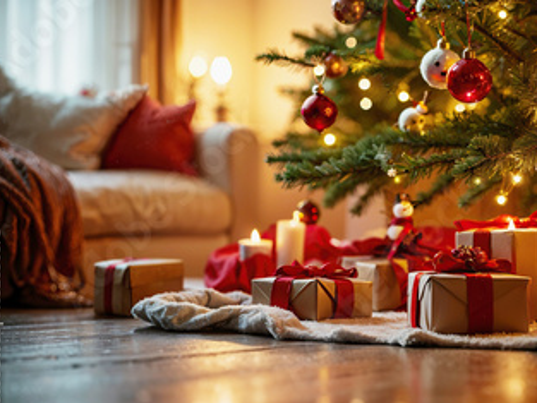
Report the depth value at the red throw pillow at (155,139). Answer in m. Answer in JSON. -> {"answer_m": 4.85}
